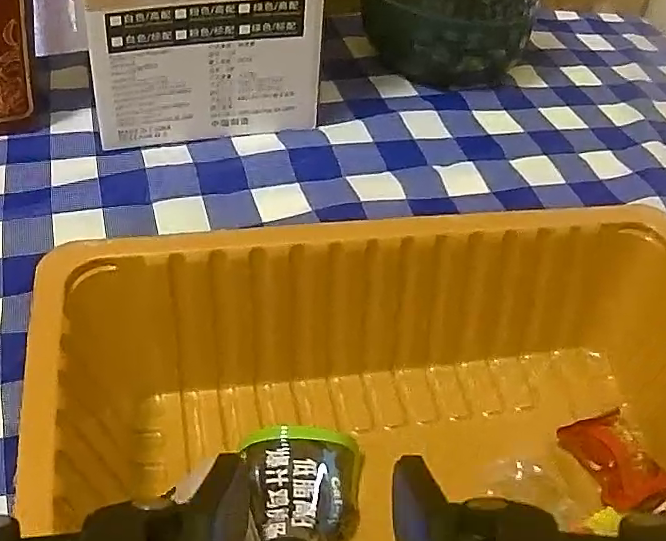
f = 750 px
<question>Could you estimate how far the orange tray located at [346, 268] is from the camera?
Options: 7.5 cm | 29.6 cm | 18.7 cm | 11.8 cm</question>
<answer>29.6 cm</answer>
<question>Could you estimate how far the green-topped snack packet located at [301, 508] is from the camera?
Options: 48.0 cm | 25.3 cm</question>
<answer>25.3 cm</answer>
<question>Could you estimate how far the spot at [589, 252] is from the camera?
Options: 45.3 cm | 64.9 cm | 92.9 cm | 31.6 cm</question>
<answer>31.6 cm</answer>
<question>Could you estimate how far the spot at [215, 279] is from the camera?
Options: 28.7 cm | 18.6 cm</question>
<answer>28.7 cm</answer>
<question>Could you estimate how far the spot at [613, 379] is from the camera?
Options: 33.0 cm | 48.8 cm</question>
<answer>33.0 cm</answer>
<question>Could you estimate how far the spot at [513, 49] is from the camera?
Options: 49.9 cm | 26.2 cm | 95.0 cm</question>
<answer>49.9 cm</answer>
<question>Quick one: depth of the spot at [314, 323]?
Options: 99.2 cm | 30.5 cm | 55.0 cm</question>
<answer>30.5 cm</answer>
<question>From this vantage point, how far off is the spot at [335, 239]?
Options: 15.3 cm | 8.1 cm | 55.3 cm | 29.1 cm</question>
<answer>29.1 cm</answer>
